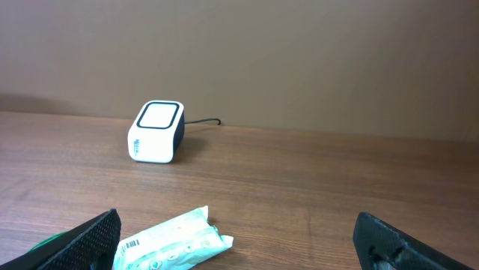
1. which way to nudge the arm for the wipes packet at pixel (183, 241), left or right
Left.
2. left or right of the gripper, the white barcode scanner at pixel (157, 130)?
Left.
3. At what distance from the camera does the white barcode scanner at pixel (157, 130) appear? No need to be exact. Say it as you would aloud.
Forty-five centimetres.
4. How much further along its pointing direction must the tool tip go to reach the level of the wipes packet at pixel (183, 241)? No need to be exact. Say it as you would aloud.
Twelve centimetres.
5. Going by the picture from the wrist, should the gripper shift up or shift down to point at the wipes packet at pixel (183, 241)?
Down.
